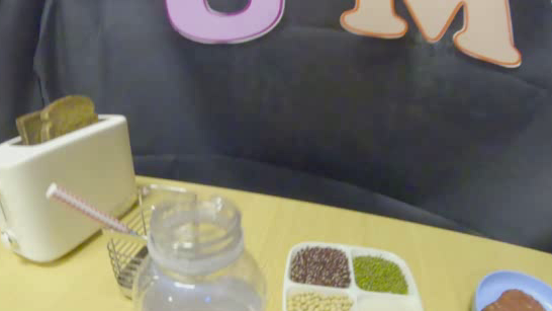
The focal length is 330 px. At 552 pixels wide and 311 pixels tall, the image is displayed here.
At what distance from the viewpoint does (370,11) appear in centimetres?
53.7

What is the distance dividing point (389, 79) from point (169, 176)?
583 millimetres

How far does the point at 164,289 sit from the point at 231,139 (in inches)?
25.56

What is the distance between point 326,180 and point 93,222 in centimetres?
46.1

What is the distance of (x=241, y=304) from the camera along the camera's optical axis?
0.386 feet

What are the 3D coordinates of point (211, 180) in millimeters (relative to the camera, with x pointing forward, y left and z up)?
(798, 155, -68)

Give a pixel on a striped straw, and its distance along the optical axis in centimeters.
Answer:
(89, 210), 24.9 centimeters

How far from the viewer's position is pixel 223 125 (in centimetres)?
74.8

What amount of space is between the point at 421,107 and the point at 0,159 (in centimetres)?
65.3

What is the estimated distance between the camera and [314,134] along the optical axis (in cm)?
67.4

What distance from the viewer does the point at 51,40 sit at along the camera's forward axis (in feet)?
2.505

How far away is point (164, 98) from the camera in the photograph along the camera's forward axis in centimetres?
77.9

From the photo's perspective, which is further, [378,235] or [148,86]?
[148,86]

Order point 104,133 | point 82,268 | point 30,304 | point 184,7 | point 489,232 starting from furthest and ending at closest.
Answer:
point 184,7 → point 489,232 → point 104,133 → point 82,268 → point 30,304

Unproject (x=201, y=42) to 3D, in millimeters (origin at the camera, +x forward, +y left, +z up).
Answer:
(691, 150, 299)

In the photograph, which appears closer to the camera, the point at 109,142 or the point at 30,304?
the point at 30,304

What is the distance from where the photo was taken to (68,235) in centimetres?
36.4

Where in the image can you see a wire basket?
(129,260)

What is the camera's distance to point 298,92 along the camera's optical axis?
65.6cm
